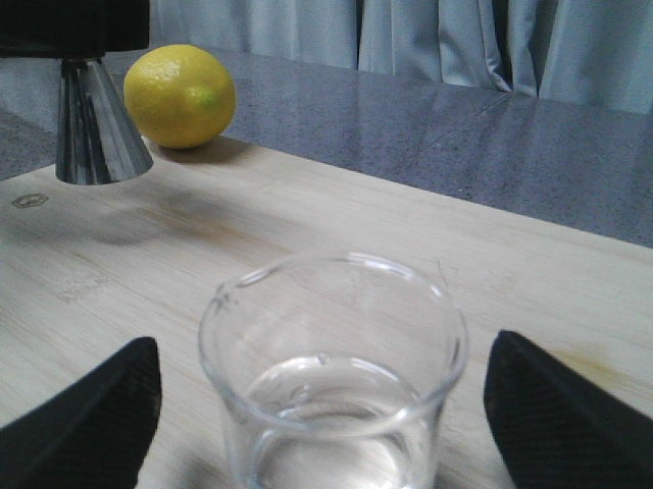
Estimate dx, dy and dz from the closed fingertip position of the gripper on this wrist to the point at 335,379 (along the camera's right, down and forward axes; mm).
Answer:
(1, 15, 42)

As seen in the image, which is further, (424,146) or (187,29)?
(187,29)

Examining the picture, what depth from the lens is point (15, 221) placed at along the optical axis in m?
0.249

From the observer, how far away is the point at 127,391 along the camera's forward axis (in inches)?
3.68

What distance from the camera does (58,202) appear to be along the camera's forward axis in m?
0.267

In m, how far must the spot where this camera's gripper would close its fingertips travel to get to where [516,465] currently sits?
0.043

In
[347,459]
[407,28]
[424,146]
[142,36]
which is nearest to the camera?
[347,459]

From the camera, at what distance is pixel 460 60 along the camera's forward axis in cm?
57.9

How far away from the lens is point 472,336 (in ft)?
0.586

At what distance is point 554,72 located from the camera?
52.0cm

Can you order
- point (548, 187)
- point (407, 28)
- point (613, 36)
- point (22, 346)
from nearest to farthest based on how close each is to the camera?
1. point (22, 346)
2. point (548, 187)
3. point (613, 36)
4. point (407, 28)

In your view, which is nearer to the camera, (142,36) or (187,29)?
(142,36)

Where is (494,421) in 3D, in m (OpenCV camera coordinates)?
(0.037, 0.042, 0.113)

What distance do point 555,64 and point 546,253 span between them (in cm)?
36.5

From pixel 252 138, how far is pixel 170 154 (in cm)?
10.3

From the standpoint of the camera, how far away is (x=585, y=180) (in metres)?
0.347

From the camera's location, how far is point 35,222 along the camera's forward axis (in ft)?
0.815

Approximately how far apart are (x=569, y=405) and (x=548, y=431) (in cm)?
1.0

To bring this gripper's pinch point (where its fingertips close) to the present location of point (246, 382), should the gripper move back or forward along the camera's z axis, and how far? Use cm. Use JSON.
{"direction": "forward", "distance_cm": 3.7}

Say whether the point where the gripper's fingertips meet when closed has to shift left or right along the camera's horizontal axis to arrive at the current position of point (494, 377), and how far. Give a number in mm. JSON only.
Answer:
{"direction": "right", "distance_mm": 36}

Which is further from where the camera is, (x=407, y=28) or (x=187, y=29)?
(x=187, y=29)

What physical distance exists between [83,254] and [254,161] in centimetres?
12.8

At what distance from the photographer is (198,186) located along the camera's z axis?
0.288 metres

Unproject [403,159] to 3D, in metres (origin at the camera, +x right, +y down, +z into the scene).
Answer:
(0.055, -0.056, 0.378)

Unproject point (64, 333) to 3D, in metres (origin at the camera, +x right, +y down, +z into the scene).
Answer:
(-0.094, 0.035, 0.179)

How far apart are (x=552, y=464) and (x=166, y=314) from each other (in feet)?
0.465
